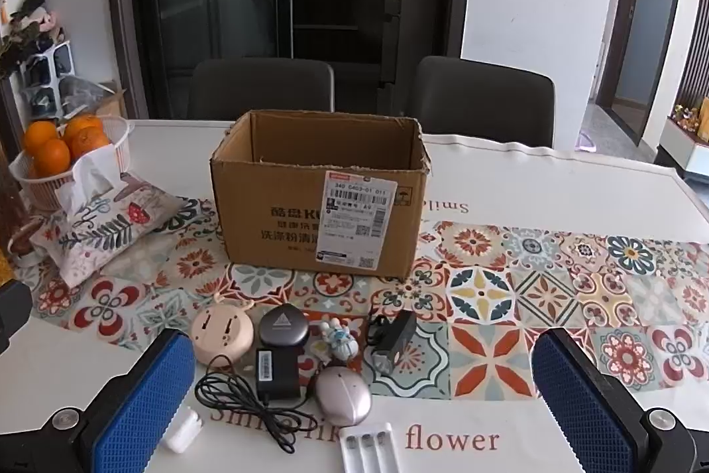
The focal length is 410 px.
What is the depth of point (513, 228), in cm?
59.9
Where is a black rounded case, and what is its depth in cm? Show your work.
Pixel: (285, 327)
Edges: (258, 325), (308, 325)
Apparent size = 308 - 258 = 50 px
Physical size ≈ 5.3 cm
Depth = focal length · physical size / apparent size = 410 · 5.3 / 50 = 43.5 cm
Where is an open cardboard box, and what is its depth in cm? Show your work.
Pixel: (321, 193)
Edges: (211, 182), (423, 200)
Apparent size = √((423 - 211)² + (200 - 182)²) = 213 px
Physical size ≈ 23.8 cm
Depth = focal length · physical size / apparent size = 410 · 23.8 / 213 = 45.8 cm
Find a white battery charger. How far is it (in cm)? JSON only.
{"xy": [374, 466], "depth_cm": 31.3}
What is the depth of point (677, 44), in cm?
206.4
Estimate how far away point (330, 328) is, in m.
0.425
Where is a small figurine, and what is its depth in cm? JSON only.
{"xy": [339, 340], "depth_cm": 40.2}
